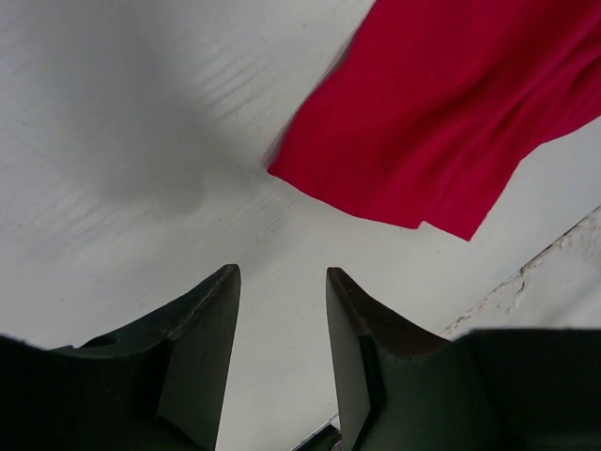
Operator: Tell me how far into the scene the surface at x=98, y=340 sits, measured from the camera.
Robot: The surface at x=98, y=340 has a depth from the camera of 7.4 cm.
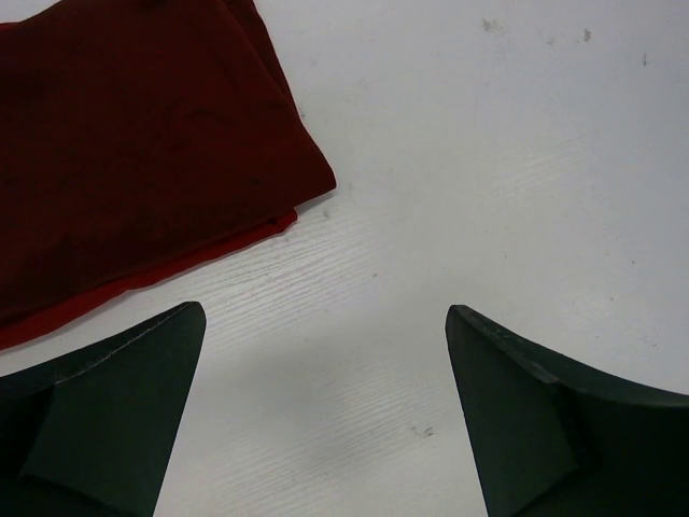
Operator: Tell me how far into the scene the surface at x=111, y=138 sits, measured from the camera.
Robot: The surface at x=111, y=138 has a depth from the camera of 28.7 cm.
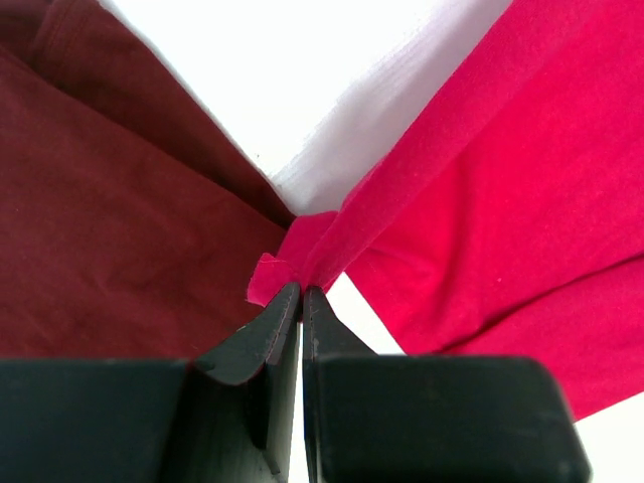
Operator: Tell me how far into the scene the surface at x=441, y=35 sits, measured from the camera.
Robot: The surface at x=441, y=35 has a depth from the camera of 19.5 cm.
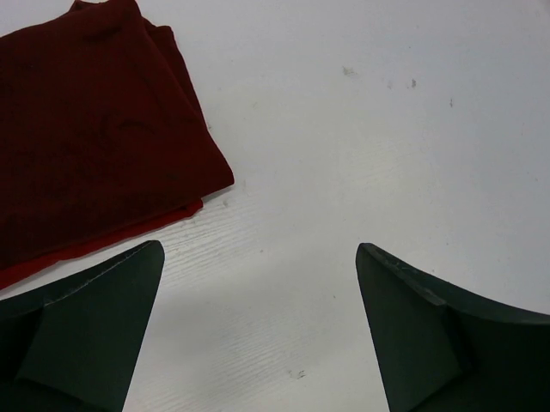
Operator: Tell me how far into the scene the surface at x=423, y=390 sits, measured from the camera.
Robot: The surface at x=423, y=390 has a depth from the camera of 8.7 cm.
